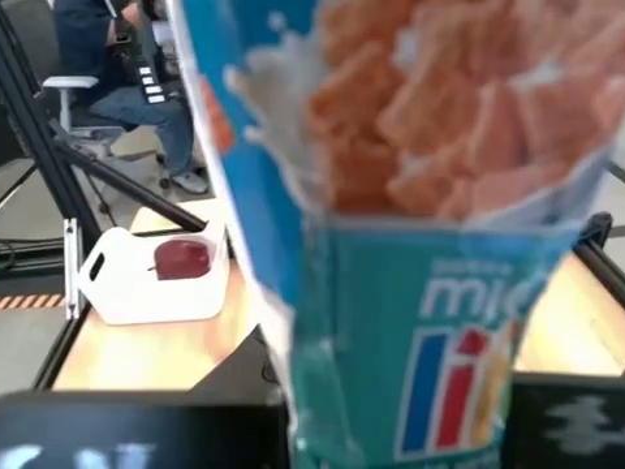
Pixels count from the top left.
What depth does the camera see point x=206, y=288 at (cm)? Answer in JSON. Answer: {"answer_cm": 55.4}
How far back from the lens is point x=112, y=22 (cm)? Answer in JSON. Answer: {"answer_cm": 195.9}
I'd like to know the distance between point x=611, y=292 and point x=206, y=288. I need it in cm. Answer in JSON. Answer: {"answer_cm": 51.5}
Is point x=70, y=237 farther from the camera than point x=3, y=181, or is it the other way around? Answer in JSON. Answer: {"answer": "point x=3, y=181"}
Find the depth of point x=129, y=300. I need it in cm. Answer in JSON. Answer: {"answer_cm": 55.0}
